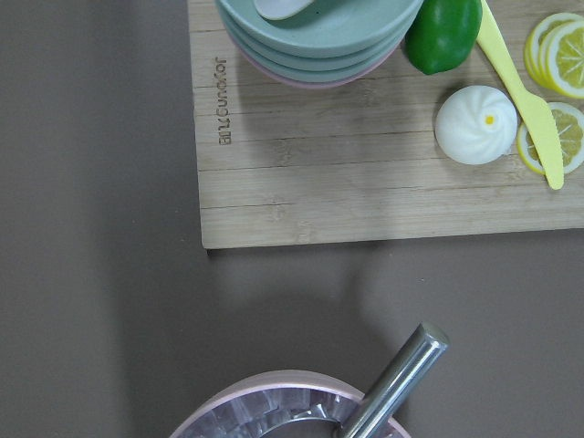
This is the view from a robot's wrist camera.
What's the camera's distance to the point at (530, 307)?
=> ~0.352 meters
Does the point at (231, 266) appear closer to the camera than the point at (479, 119) in this picture? Yes or no?
=> No
how far away is the point at (178, 294) from the point at (479, 119)
=> ~0.274 meters
Work out how far the point at (148, 411) is from the camera's viewpoint.
=> ~0.362 meters
What distance is the point at (88, 239) from the camera at?
=> ~0.358 meters
Depth-wise, which is further back, the point at (510, 115) or the point at (178, 294)?
=> The point at (178, 294)
